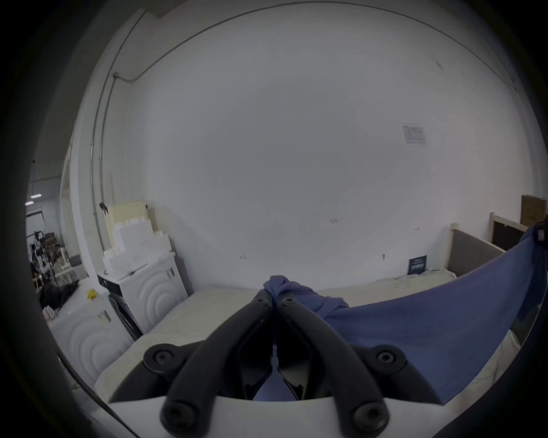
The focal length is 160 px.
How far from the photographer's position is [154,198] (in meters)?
1.264

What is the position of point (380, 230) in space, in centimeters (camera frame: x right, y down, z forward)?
(67.2, 6.9, 88.8)

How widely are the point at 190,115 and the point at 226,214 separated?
0.891 m

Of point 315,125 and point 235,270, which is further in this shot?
point 235,270

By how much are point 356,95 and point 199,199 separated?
1.320 meters

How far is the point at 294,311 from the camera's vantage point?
0.080m

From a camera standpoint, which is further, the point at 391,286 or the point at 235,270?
the point at 235,270

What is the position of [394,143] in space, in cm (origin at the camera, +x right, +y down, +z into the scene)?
(75.3, -48.4, 76.3)

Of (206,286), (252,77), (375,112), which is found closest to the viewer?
(375,112)

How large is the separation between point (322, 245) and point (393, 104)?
109.2 centimetres

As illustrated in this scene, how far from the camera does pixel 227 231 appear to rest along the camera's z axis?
3.710ft

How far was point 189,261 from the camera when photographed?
1280mm

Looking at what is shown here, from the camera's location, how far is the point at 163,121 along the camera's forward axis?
1097mm

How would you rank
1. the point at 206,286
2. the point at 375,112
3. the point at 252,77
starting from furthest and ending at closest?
the point at 206,286 > the point at 252,77 > the point at 375,112

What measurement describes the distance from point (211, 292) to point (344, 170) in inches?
50.38

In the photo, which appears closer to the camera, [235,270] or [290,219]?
[290,219]

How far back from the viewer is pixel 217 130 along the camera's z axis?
1002 mm

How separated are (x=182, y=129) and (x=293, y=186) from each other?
1.041 meters

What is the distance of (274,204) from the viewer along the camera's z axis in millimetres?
1015

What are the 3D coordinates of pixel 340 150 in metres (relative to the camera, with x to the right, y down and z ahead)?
(0.391, -0.416, 0.860)

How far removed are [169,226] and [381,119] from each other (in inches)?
72.65

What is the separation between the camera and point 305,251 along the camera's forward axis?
1.021 meters

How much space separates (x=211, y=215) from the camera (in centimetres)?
113.5
